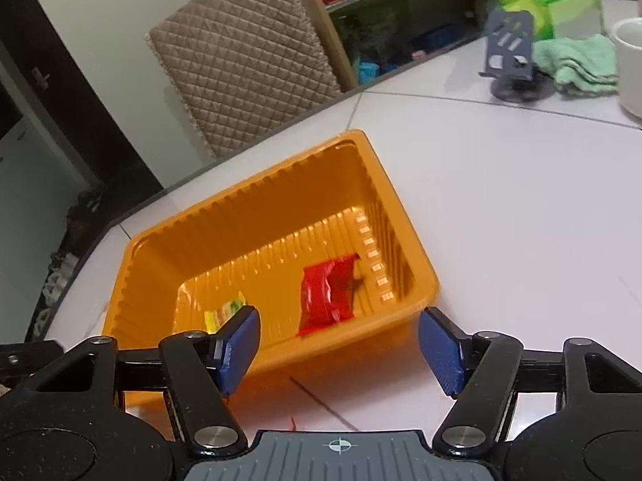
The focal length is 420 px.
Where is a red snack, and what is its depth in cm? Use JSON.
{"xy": [326, 293], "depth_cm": 31.0}
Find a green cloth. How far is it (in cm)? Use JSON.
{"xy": [580, 67], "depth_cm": 39.1}
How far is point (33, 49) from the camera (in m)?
2.283
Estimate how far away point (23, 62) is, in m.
2.311
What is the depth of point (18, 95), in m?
2.311
